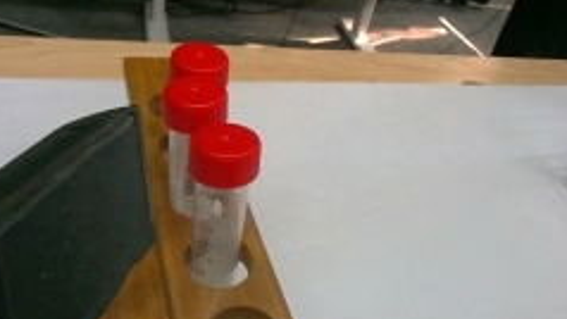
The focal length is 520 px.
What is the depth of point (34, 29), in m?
1.54
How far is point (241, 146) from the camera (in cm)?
14.9
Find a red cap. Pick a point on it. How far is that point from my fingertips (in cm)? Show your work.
Where the fingertips would meet: pixel (396, 142), depth ~ 11.4 cm
Red cap: pixel (225, 158), depth ~ 14.5 cm
Ahead = object depth - fingertip depth = 14.5 - 11.4 = 3.1 cm
Right of the fingertips ~ -4.5 cm
Down from the fingertips ~ 0.7 cm
Distance = sqrt(ahead**2 + right**2 + down**2) = sqrt(3.1**2 + (-4.5)**2 + 0.7**2) = 5.5 cm
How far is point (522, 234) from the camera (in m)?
0.36
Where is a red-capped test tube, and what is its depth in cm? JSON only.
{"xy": [194, 94], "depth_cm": 16.7}
